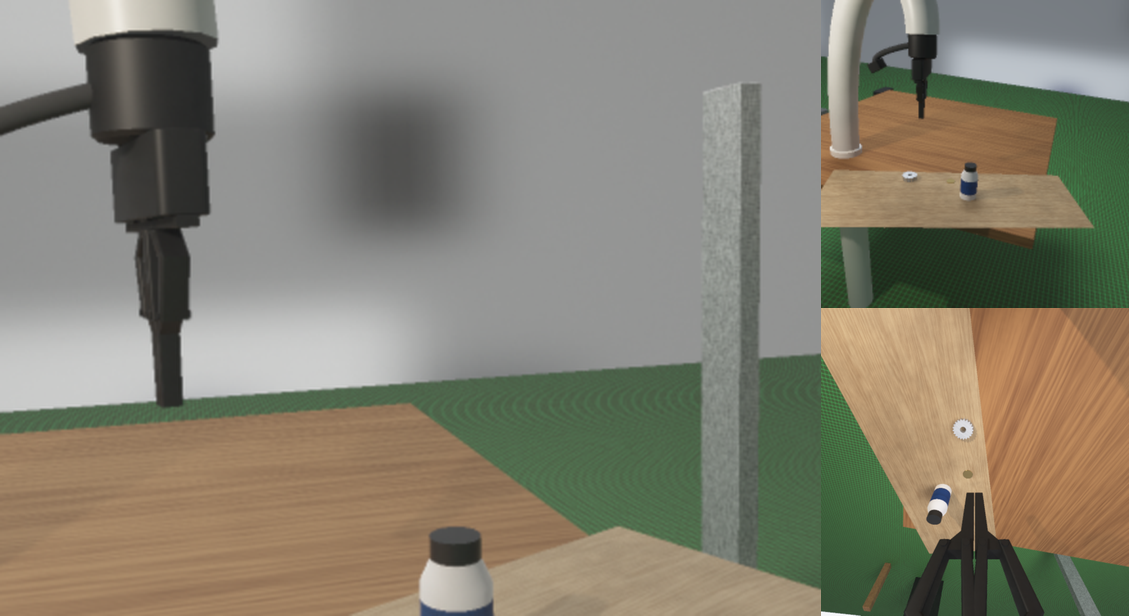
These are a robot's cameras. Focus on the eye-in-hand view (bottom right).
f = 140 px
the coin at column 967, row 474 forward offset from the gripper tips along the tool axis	166 mm
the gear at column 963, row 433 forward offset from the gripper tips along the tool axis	155 mm
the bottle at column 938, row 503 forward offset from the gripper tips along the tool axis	105 mm
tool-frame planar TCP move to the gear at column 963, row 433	Left: 22 mm, up: 18 mm
